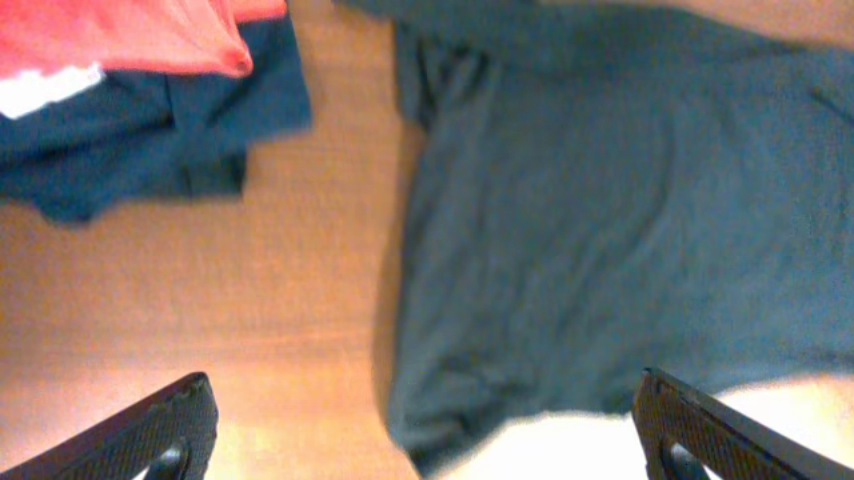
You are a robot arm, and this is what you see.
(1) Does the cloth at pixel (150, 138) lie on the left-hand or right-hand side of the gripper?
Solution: Left
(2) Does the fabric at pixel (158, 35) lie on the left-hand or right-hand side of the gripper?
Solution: Left
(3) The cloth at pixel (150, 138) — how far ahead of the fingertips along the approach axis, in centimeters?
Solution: 23.5 centimeters
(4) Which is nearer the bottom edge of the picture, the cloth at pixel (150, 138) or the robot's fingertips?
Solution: The robot's fingertips
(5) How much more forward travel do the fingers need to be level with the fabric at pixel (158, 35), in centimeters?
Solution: 22.6 centimeters
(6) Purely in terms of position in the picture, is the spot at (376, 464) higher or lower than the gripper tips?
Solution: Lower
